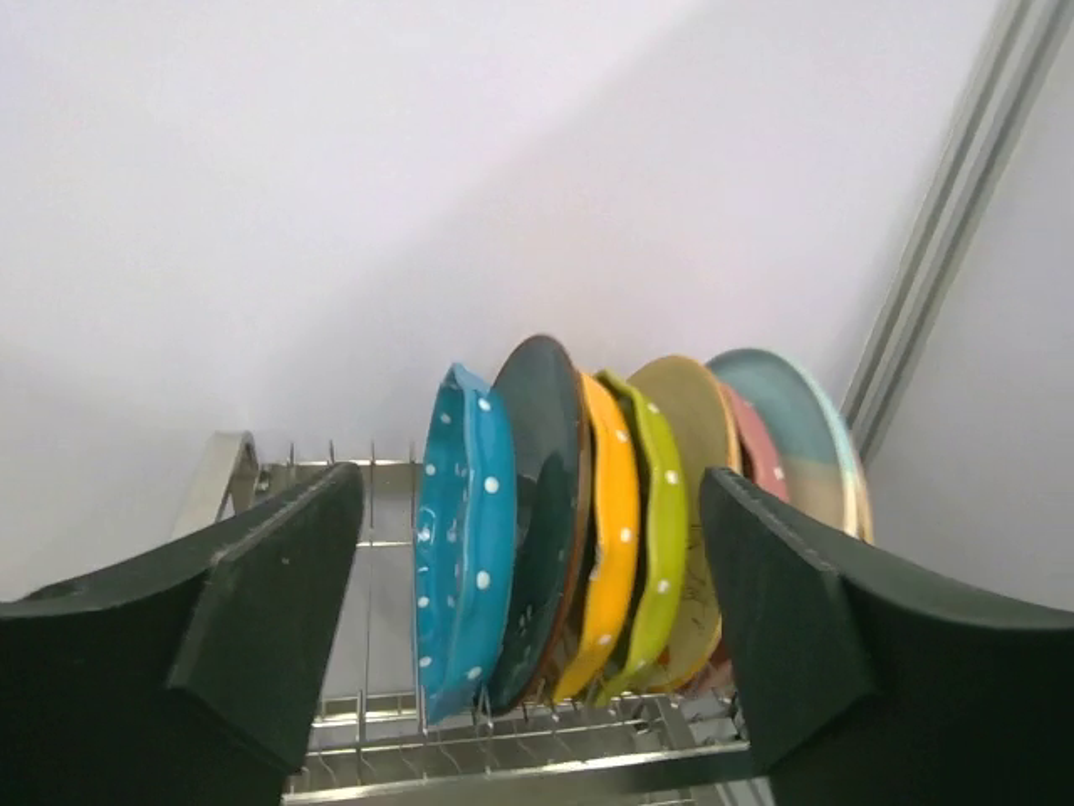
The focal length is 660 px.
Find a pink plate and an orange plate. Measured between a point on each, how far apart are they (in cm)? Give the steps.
Pink plate: pixel (757, 455), depth ≈ 33.1 cm
Orange plate: pixel (609, 536), depth ≈ 30.2 cm
Difference across the image ≈ 8.5 cm
Depth difference = 33.1 − 30.2 = 2.9 cm
Distance = √(difference across the image² + depth difference²) = √(8.5² + 2.9²) = 9.0 cm
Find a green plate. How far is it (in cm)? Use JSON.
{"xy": [658, 523], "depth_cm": 31.3}
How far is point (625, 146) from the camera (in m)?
0.424
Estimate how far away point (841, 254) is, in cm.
51.2
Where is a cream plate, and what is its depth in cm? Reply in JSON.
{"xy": [697, 437], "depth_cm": 35.5}
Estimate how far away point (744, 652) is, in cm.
12.0
